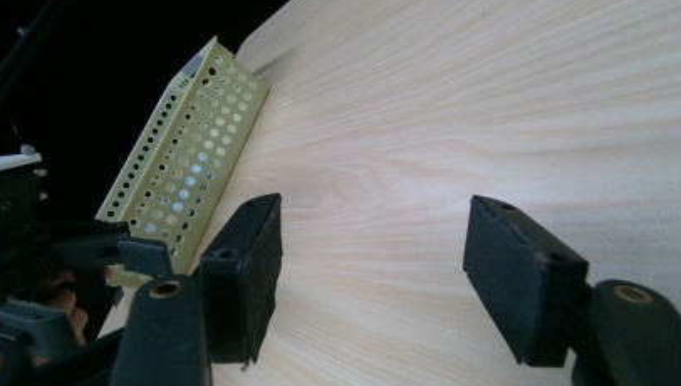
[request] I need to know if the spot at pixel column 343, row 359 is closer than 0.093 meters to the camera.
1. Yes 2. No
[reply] 2
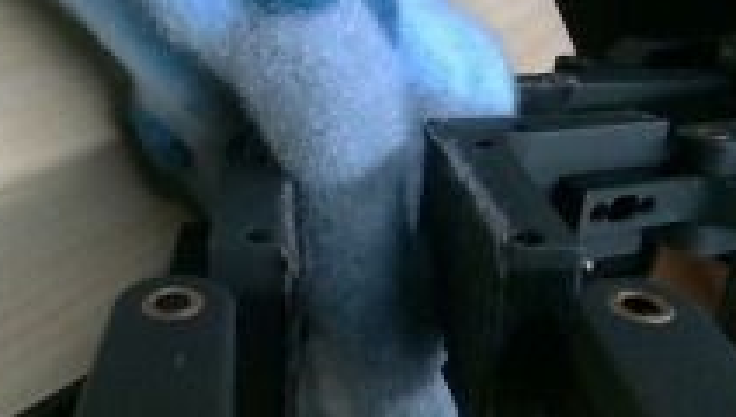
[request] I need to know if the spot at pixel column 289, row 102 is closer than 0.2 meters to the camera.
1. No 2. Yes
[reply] 2
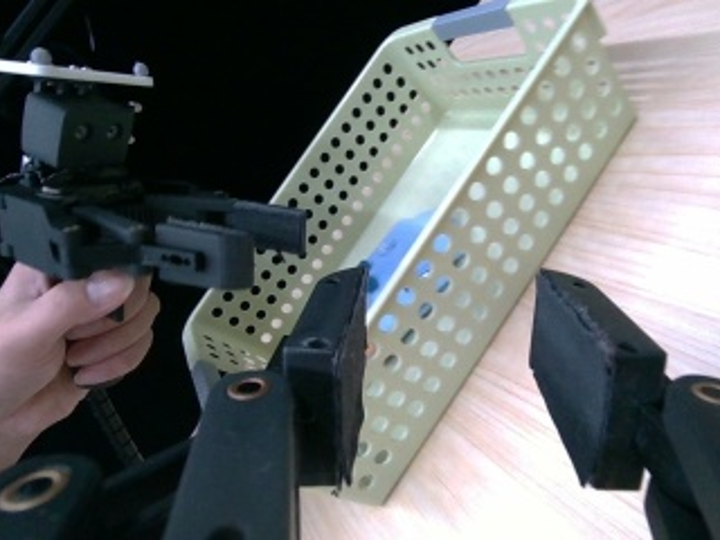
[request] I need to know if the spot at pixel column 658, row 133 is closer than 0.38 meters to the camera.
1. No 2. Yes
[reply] 2
